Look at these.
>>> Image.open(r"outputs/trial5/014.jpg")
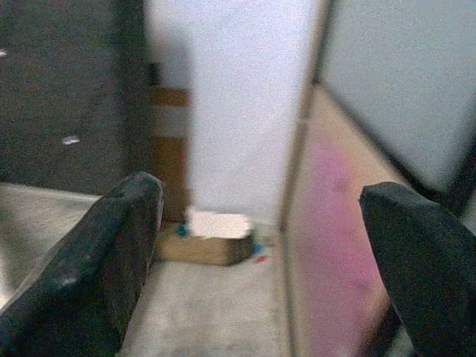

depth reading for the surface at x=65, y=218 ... 74.6 cm
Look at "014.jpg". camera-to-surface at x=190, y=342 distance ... 90.2 cm
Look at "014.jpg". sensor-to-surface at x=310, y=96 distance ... 100.5 cm
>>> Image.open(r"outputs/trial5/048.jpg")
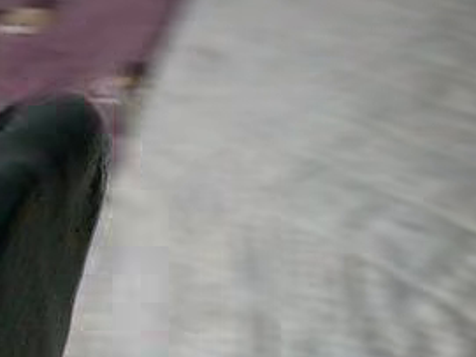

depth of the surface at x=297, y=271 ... 63.1 cm
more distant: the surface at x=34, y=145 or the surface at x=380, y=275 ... the surface at x=380, y=275
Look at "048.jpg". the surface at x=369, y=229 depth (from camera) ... 66.2 cm
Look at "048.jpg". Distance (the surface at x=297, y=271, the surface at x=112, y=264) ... 16.8 cm
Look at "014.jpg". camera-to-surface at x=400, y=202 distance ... 7.9 cm
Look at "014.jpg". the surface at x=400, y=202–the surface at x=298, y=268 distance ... 82.2 cm
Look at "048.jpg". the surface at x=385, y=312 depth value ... 58.3 cm
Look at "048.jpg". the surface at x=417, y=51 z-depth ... 93.5 cm
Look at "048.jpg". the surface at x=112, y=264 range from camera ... 66.5 cm
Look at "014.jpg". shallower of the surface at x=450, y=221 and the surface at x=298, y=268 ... the surface at x=450, y=221
